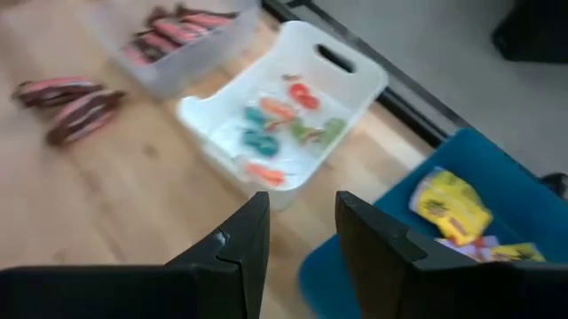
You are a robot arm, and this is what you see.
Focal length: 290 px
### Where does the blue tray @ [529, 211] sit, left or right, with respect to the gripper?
Right

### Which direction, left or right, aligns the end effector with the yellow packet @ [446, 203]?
Right

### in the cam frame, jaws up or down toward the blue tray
Down

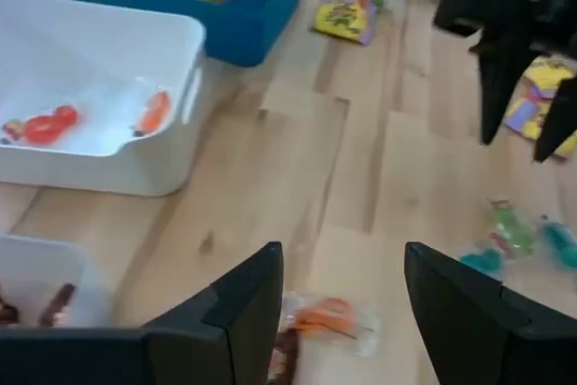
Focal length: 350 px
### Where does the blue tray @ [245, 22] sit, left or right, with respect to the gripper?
Left

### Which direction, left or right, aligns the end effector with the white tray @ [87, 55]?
Left

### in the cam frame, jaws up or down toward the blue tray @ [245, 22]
Up

